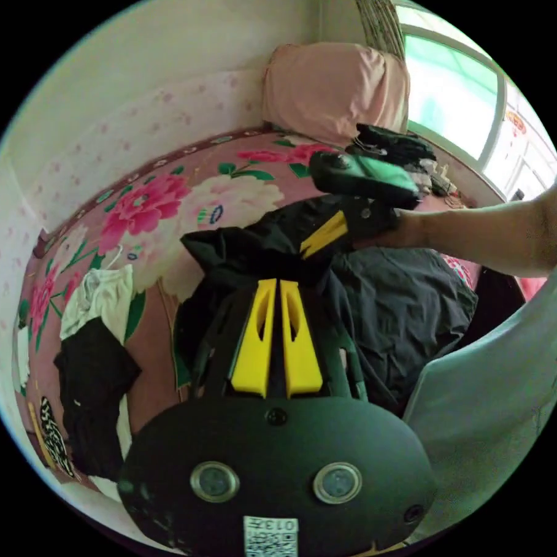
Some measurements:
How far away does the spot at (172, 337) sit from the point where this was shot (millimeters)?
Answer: 367 mm
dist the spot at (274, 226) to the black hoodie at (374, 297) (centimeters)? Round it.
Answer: 36 cm
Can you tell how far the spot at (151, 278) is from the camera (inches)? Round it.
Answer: 19 in
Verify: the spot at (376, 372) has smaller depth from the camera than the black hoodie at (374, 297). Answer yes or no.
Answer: Yes
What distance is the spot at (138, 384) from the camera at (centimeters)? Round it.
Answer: 31 cm
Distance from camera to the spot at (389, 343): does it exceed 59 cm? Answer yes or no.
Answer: No
